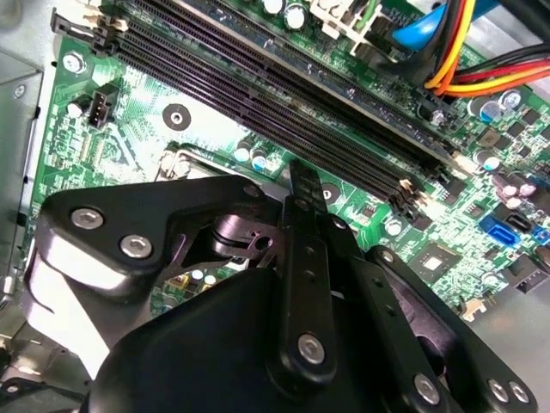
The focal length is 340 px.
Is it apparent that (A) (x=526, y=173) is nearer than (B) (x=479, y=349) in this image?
No

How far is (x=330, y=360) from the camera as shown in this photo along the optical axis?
0.063 metres

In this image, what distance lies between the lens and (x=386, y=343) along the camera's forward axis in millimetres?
73

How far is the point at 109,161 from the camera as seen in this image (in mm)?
155

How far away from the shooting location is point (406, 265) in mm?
121

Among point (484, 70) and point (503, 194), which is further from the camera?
point (503, 194)

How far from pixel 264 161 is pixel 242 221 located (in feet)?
0.143

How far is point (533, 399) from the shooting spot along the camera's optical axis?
8.3 cm

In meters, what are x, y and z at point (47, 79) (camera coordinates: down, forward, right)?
(-0.054, 0.145, -0.098)

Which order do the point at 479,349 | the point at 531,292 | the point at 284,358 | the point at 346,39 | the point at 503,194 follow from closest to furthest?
the point at 284,358 < the point at 479,349 < the point at 346,39 < the point at 503,194 < the point at 531,292

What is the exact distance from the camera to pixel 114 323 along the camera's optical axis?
0.216 feet

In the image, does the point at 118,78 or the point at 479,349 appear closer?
the point at 479,349

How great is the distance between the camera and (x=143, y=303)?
72 mm

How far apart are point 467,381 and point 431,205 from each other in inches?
2.92

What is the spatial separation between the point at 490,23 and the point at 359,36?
6.3 cm

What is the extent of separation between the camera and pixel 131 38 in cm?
12.2

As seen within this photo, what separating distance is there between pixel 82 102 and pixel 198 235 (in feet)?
0.249

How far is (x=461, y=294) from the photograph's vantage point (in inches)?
7.51

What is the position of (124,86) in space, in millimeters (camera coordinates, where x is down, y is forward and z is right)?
(-48, 137, -61)

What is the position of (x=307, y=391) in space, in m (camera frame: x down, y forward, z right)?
(0.033, 0.060, 0.006)

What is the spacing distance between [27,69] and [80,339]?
0.410 feet

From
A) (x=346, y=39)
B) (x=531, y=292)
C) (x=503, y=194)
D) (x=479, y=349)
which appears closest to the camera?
(x=479, y=349)

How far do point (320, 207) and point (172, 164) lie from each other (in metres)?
0.069
